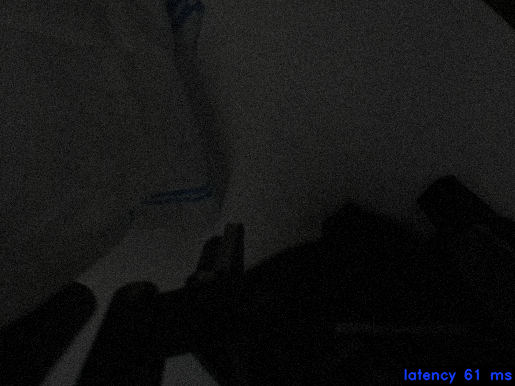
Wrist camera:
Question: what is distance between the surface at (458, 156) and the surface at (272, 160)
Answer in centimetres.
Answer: 16.6

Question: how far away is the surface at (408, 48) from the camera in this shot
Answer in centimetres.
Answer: 32.7

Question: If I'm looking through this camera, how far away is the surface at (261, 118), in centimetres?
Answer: 33.8

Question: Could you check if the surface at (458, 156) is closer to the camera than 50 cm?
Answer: yes

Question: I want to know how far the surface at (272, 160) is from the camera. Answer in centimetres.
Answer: 34.6

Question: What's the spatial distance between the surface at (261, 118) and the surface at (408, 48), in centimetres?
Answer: 13.7

